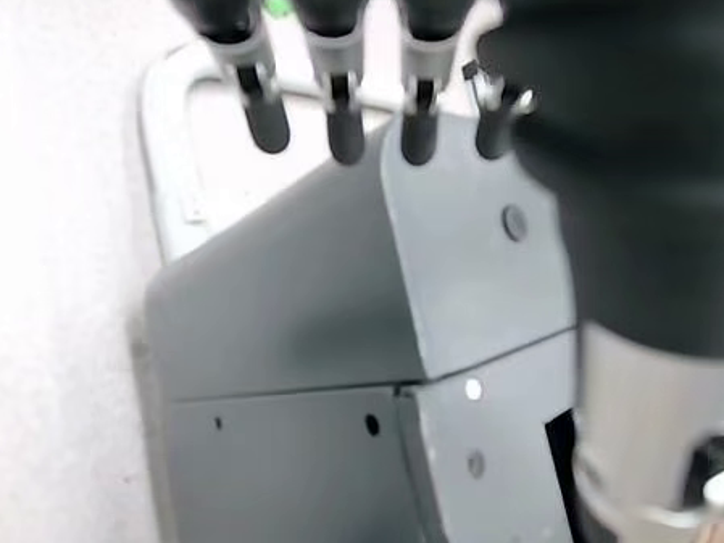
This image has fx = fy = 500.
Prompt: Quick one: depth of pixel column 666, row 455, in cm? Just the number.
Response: 8.0

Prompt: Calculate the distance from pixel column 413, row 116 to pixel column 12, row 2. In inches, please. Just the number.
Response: 23.6

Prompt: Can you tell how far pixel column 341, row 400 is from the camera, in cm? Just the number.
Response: 25.0

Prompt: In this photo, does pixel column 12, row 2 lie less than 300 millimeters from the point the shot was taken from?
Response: No

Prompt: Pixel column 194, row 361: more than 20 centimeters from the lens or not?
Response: Yes

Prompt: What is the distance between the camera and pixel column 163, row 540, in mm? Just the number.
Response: 489

